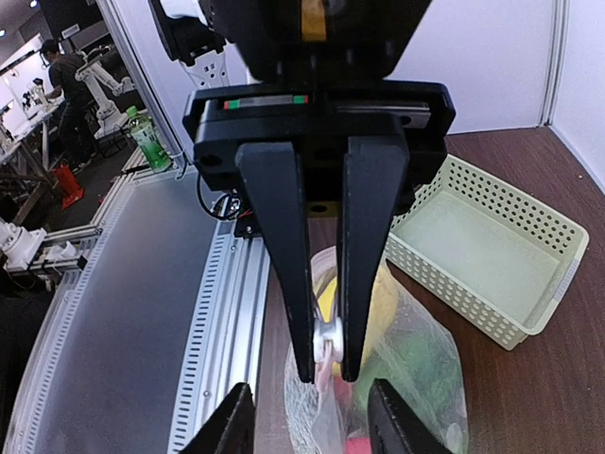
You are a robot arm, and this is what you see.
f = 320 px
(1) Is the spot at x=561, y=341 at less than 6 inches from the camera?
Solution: no
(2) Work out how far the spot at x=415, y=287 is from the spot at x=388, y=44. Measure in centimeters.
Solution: The distance is about 44.2 centimeters.
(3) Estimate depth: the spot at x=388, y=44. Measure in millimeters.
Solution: I'd estimate 63 millimeters.
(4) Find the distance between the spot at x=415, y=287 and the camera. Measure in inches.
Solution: Depth: 18.1 inches.
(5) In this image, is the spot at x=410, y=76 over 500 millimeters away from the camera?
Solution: yes
